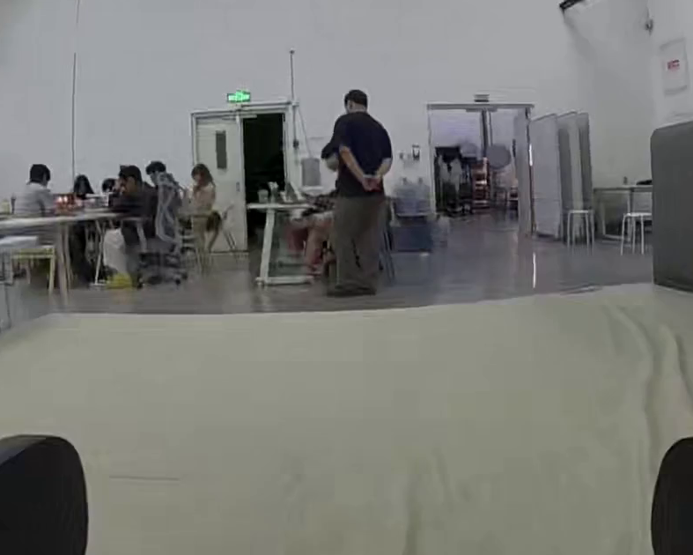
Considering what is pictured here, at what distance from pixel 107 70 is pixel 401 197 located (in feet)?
15.851

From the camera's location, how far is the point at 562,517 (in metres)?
0.465

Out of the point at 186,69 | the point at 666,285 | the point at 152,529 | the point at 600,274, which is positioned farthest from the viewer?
the point at 186,69

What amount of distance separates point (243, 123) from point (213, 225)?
178.7cm

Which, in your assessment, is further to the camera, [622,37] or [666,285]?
[622,37]

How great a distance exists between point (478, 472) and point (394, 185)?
6.843m

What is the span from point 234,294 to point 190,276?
1156 mm

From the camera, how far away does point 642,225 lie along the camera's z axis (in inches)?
227.81

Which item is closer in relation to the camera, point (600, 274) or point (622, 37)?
point (600, 274)

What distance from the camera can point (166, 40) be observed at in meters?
6.620

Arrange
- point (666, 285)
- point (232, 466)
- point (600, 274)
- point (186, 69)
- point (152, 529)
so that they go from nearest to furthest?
point (152, 529) < point (232, 466) < point (666, 285) < point (600, 274) < point (186, 69)

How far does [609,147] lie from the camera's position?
7340mm

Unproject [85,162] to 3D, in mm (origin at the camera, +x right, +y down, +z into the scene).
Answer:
(-3979, -1617, 6839)

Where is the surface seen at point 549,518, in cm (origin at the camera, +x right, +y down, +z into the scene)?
(20.6, 26.1, 46.8)

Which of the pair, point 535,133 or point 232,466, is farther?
point 535,133

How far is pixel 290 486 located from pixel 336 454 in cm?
9.4

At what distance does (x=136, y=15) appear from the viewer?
6.501 m

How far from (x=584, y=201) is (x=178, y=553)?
22.769 feet

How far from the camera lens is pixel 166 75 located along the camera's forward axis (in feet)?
22.049

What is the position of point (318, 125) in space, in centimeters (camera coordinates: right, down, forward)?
(-41.9, -219.2, 703.3)

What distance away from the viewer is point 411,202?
6790mm

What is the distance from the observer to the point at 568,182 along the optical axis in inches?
251.29

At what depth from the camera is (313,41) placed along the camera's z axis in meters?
6.802
